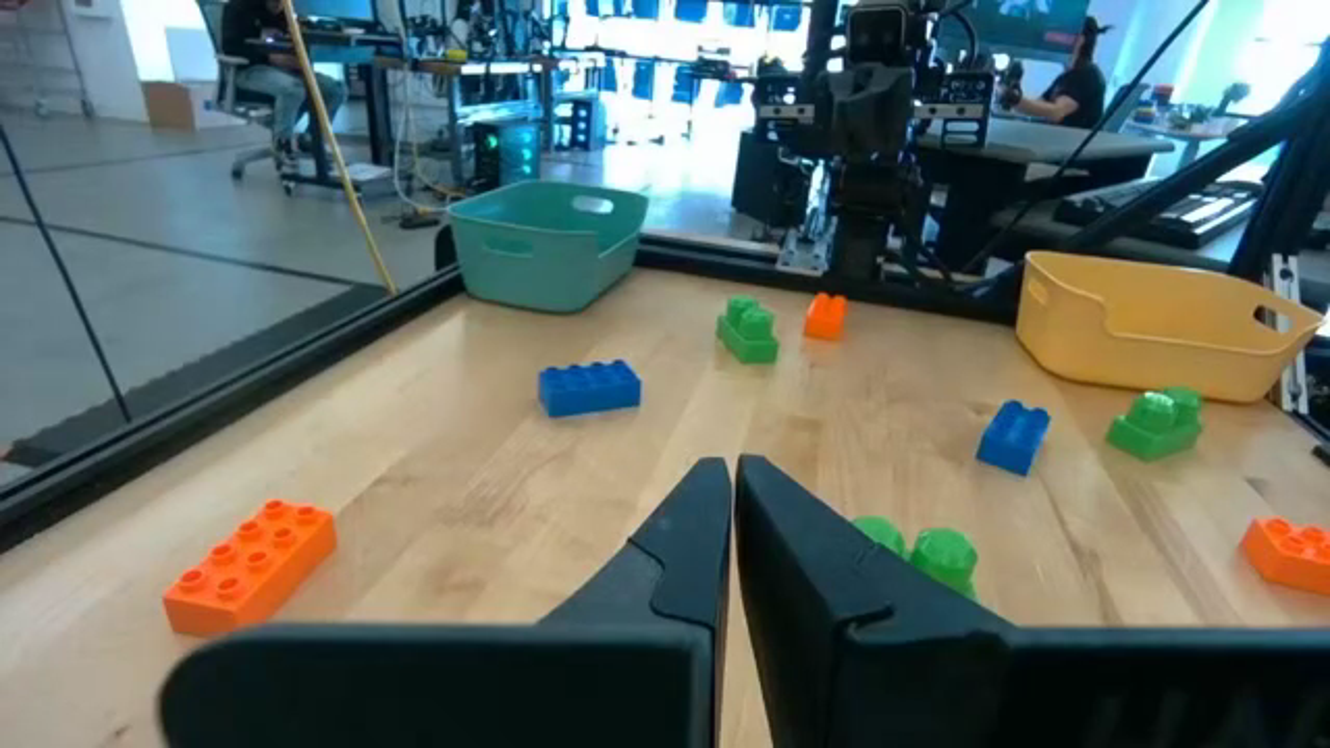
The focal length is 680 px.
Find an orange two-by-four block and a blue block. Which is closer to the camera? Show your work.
Orange two-by-four block: pixel (233, 591), depth ≈ 25.8 cm
Blue block: pixel (593, 387), depth ≈ 44.8 cm
Depths: 25.8 < 44.8
Closer: orange two-by-four block
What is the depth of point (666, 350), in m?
0.553
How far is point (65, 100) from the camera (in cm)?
468.0
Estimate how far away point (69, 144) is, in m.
4.720
